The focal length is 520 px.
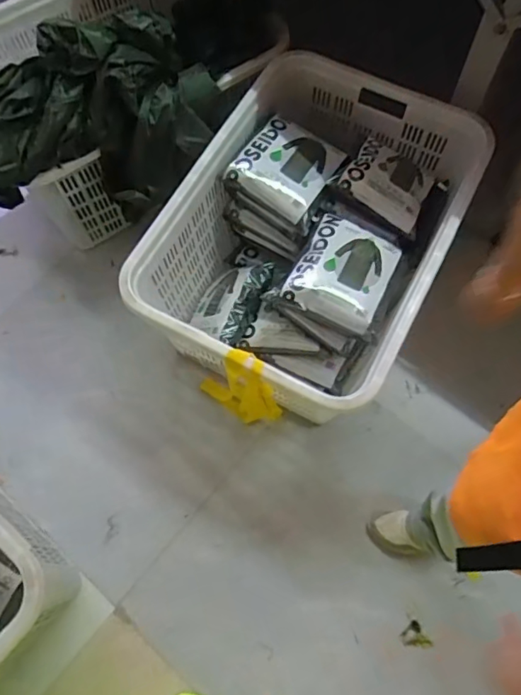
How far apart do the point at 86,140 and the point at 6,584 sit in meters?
0.934

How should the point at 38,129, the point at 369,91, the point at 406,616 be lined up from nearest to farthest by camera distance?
1. the point at 38,129
2. the point at 406,616
3. the point at 369,91

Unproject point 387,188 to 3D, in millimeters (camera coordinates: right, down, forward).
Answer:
(307, -384, 1262)

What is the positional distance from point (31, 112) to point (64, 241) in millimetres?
512

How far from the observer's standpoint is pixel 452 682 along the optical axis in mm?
1134

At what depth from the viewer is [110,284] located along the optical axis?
150.5cm

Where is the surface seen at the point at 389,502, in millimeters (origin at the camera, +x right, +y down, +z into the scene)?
(318, 383, 1289)

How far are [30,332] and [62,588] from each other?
67.8cm

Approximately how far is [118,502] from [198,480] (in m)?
0.204

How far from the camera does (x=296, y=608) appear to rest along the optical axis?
3.972 ft

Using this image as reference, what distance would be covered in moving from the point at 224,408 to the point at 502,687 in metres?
0.877

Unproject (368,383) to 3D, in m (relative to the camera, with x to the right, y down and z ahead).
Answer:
(0.211, 0.070, 1.020)

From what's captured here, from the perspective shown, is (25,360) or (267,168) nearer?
(267,168)

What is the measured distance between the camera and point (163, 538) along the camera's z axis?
1.267 m

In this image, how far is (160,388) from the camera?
1404 millimetres

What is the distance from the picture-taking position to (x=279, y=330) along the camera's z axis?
4.269 feet

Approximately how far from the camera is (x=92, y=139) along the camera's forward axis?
1142 millimetres

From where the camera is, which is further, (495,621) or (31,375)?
(31,375)

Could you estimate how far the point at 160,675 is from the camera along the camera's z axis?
3.830 ft

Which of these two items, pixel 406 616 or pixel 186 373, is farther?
pixel 186 373

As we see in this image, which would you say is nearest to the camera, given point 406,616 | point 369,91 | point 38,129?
point 38,129

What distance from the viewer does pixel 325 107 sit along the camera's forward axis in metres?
1.355

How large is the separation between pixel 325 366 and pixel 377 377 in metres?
0.300
